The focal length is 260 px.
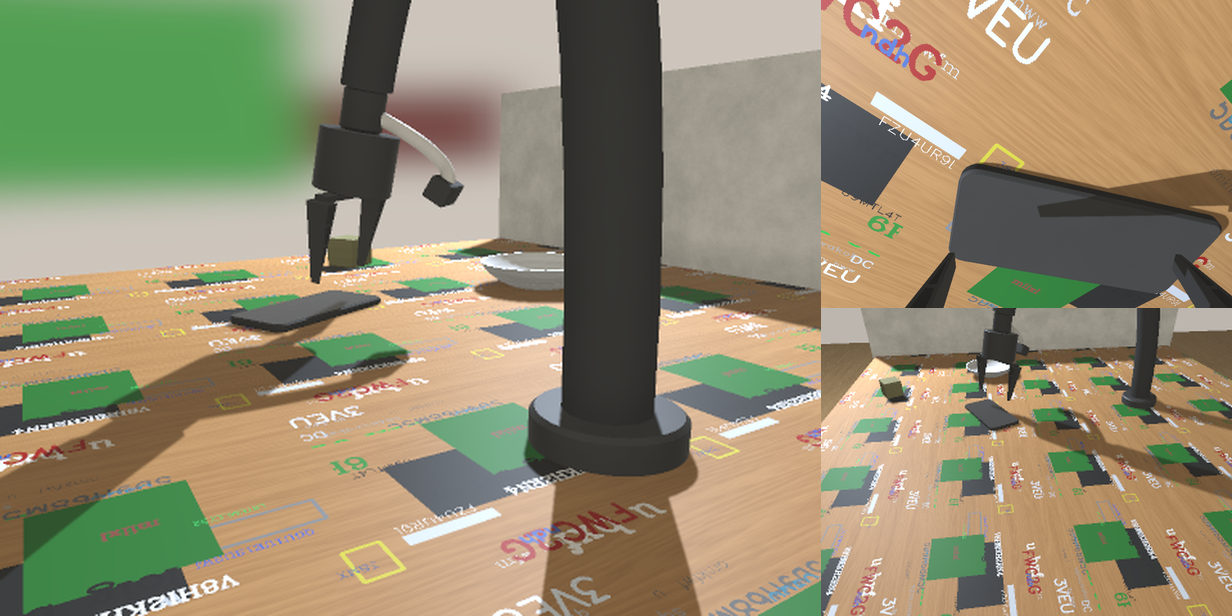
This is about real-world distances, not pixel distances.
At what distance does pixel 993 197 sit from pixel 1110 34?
0.10 metres

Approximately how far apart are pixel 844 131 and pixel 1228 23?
7.11 inches

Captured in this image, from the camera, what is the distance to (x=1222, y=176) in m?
0.14

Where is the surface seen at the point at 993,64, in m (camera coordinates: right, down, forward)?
(-0.014, -0.039, 0.114)

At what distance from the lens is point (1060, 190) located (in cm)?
14.0

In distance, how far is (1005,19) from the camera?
0.10 metres

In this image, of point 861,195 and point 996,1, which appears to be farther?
point 861,195

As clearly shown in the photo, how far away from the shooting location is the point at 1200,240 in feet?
0.52

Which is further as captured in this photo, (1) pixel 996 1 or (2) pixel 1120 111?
(2) pixel 1120 111

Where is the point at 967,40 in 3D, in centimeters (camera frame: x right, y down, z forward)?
(-2.5, -4.7, 10.9)

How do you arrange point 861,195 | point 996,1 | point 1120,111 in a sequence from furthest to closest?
point 861,195 → point 1120,111 → point 996,1

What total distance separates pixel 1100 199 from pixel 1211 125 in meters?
0.07

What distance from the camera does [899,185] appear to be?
15.0cm

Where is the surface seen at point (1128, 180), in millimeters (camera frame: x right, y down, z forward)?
(58, 15, 145)

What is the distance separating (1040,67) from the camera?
114 mm

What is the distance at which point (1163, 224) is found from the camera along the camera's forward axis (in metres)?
0.15

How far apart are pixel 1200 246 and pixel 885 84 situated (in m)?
0.20

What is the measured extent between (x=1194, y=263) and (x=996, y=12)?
205 millimetres

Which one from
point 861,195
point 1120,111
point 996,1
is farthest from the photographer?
point 861,195

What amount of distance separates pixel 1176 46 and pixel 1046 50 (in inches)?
2.15

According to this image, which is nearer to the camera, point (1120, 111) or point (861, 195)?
point (1120, 111)

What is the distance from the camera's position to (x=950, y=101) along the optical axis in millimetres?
123

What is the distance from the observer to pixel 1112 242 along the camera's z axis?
160mm
